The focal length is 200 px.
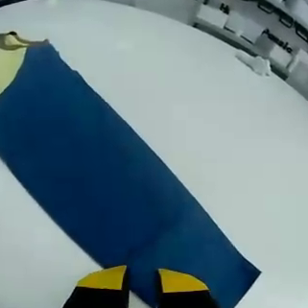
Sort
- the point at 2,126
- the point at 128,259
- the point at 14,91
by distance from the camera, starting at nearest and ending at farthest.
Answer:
the point at 128,259 < the point at 2,126 < the point at 14,91

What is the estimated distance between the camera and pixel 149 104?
0.841 ft

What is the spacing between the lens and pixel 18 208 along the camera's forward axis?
12.6 cm

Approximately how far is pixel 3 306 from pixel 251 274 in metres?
0.201

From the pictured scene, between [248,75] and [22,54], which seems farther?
[248,75]

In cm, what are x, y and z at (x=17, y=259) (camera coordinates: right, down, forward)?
(-9.3, 7.1, 10.2)

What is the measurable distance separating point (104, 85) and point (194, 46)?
0.404 m

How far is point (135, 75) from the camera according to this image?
0.300m

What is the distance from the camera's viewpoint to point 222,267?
144mm

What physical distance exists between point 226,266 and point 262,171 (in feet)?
0.503

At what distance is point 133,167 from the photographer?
0.589ft

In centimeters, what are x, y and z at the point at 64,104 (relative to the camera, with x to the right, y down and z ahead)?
(-9.6, -5.6, 20.3)

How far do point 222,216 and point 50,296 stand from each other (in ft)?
0.531

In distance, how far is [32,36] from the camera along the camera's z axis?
1.069 ft

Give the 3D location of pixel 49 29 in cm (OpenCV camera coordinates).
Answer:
(-23.3, -30.2, 36.5)

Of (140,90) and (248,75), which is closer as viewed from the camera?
(140,90)

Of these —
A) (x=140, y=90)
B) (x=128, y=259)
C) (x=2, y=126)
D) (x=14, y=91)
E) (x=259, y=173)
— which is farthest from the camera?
(x=140, y=90)

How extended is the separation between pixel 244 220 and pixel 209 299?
137 mm

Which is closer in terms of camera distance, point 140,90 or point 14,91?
point 14,91

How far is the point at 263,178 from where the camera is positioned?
9.54 inches

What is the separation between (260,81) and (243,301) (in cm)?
62.1

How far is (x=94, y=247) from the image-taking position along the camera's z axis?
126mm

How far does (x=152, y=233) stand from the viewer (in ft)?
0.479
